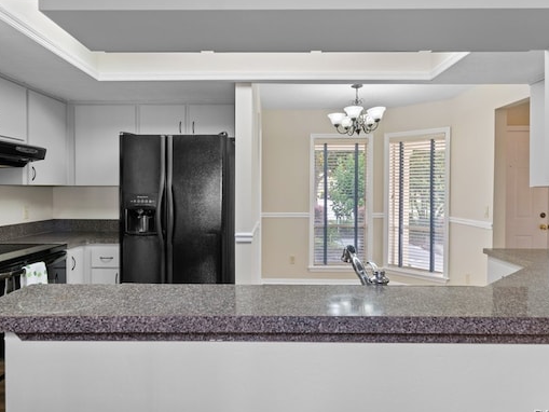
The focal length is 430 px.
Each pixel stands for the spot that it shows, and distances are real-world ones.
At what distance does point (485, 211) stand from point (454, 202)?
542 millimetres

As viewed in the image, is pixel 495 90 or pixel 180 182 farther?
pixel 495 90

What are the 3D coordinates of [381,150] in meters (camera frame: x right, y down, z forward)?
(1.35, -0.71, 5.46)

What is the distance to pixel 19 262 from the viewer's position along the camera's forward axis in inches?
102

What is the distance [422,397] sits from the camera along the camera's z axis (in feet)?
3.26

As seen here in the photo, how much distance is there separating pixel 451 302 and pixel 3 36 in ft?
8.10

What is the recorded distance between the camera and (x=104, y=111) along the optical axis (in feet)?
12.8

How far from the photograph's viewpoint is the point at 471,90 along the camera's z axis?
4450 millimetres

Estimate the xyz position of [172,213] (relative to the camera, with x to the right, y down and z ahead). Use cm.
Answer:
(-75, 5, 313)

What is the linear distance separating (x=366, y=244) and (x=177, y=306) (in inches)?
188

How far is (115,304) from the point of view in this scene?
1010mm

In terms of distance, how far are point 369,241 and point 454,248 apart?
1051 millimetres

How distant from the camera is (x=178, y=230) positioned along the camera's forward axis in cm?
315

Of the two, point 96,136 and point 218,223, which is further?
point 96,136

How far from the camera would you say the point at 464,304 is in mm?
1027

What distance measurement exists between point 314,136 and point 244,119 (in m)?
2.34

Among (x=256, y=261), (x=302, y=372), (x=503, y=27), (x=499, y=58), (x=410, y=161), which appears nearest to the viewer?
(x=302, y=372)

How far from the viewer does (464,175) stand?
468 centimetres

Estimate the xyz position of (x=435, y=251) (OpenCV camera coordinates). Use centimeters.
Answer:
(190, 54, 512)

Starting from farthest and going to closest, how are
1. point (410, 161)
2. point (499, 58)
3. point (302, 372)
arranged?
point (410, 161) → point (499, 58) → point (302, 372)

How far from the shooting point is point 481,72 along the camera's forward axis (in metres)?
2.96

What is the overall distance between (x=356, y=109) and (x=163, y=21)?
3.15m

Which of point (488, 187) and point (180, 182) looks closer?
point (180, 182)
